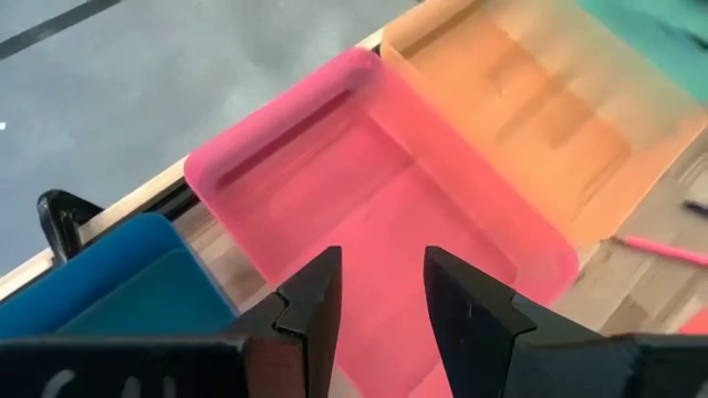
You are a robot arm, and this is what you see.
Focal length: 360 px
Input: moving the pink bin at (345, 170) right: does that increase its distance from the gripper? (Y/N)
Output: N.
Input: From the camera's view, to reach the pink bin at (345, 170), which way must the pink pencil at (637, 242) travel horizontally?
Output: left
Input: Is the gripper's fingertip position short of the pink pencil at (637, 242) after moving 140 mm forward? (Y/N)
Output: Y.
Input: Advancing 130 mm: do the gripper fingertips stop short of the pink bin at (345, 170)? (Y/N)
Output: Y.
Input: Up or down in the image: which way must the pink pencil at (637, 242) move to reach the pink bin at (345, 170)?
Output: up
